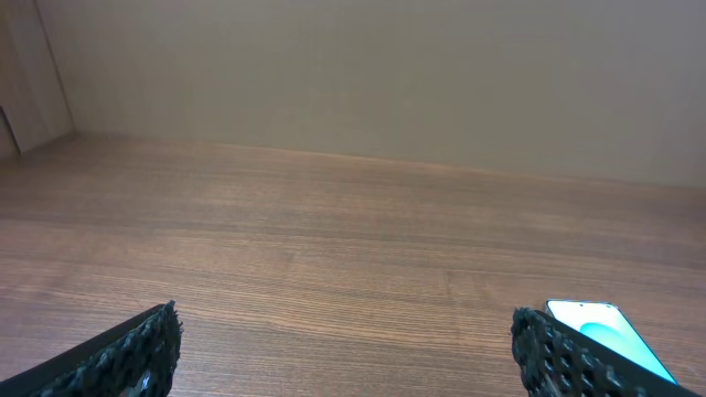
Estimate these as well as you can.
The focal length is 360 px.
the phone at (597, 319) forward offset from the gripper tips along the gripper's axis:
174 millimetres
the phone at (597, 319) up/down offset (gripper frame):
down: 170 millimetres
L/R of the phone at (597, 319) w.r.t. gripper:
right
